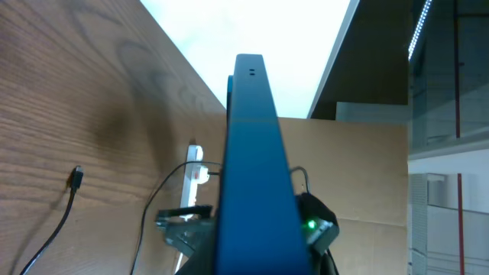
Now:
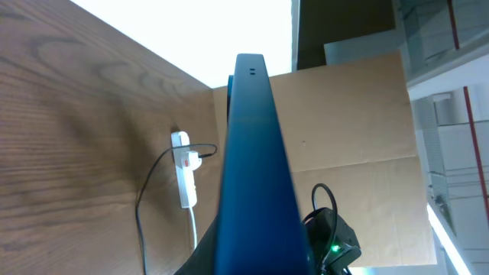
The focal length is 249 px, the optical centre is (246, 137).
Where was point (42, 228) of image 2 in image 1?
[77, 197]
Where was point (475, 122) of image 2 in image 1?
[464, 210]
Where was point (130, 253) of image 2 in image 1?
[129, 244]
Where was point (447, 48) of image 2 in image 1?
[448, 134]
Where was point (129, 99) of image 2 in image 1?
[167, 105]
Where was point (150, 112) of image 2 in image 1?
[179, 121]
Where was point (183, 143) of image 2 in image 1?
[197, 157]
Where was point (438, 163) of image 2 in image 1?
[421, 242]
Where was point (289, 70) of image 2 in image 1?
[305, 117]
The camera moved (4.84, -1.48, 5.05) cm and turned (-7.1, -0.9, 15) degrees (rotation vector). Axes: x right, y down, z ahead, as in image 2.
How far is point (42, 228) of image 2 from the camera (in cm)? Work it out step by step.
Match in image 1: (77, 197)
Lens distortion: small
Corrected for the turn = (77, 197) rotated by (7.1, 0.9, -15) degrees = (104, 204)
Disparity in x = 104 − 42 = 62 px
Pixels from centre = 104 − 246 = -142 px
Depth = (focal length × move right − pixels from centre × move ahead) / disparity = (249 × 4.84 − (-142) × 5.05) / 62 = (1205.16 − (-717.1)) / 62 = 1922.26 / 62 = 31.0 cm
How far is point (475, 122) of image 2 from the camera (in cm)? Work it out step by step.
Match in image 1: (464, 210)
Lens distortion: small
Corrected for the turn = (464, 210) rotated by (7.1, 0.9, -15) degrees = (475, 120)
Disparity in y = 120 − 122 = -2 px, too small to triangulate
Estimated depth ≈ 274.9 cm
